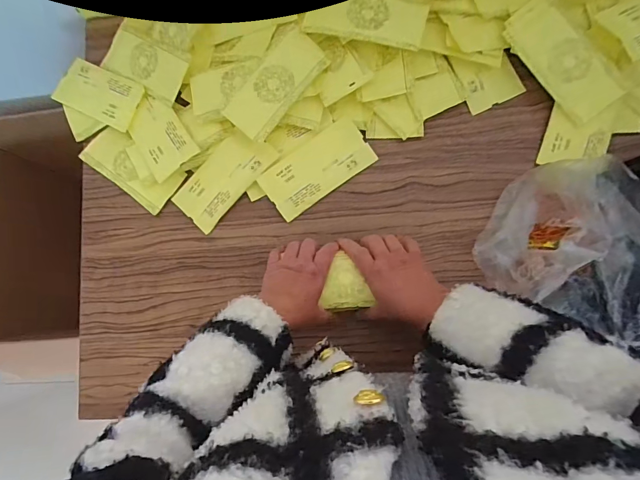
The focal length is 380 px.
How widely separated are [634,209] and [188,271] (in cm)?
59.7

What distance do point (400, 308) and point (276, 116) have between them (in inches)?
13.06

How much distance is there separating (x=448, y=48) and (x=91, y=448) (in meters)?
0.657

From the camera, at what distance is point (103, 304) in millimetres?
606

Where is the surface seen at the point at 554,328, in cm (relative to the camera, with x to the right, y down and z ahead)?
(21.1, 8.0, 36.8)

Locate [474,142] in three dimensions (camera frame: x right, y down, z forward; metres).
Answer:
(0.236, -0.152, 0.617)

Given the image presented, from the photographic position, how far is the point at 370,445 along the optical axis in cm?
21.4

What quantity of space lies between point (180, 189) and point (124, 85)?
8.06 inches

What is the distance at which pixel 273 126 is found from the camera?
1.886 feet

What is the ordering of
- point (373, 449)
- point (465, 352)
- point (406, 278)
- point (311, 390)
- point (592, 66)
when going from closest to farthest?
point (373, 449) < point (311, 390) < point (465, 352) < point (406, 278) < point (592, 66)

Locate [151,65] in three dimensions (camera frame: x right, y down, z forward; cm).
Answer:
(-28.2, -29.2, 60.9)

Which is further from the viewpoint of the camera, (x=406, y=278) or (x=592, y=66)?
(x=592, y=66)

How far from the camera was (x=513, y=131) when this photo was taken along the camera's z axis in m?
0.613

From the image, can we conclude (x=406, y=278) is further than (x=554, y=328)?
Yes

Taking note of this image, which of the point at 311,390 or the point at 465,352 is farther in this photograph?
the point at 465,352

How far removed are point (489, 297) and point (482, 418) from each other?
0.704 feet

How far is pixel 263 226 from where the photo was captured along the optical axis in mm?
597

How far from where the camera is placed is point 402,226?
59.3cm

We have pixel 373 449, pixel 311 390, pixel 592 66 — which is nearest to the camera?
pixel 373 449

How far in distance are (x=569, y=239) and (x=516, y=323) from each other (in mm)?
170

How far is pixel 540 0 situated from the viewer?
1.900ft

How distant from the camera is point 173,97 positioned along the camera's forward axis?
1.996 feet

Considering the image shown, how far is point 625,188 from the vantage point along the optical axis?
0.482m
